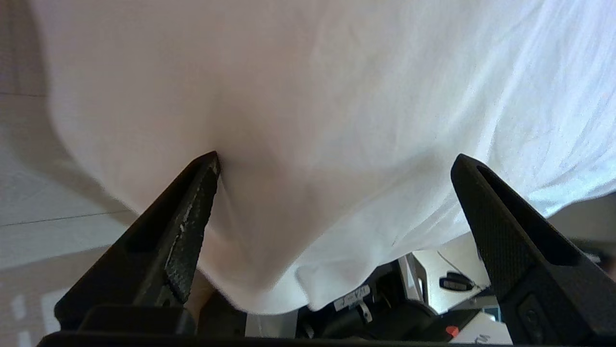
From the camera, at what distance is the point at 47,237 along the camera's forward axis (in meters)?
0.511

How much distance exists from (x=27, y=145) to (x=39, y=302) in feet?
0.837

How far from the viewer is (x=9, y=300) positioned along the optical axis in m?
0.487

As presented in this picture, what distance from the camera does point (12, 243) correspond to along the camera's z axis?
0.485 metres

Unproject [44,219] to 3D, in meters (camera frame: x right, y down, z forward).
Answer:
(-0.435, 0.066, 0.506)

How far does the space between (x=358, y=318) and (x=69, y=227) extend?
535 mm

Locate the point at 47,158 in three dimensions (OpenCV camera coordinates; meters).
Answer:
(-0.416, -0.032, 0.489)

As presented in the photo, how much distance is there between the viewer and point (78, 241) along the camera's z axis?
1.764 ft

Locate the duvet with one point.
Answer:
(308, 97)

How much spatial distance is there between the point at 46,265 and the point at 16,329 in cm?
10.1

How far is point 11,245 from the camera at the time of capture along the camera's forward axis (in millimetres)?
484

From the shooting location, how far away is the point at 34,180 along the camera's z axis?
0.483 m

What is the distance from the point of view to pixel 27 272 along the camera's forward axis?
0.498 m

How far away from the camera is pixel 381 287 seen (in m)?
0.628

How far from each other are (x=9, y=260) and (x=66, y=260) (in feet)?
0.228
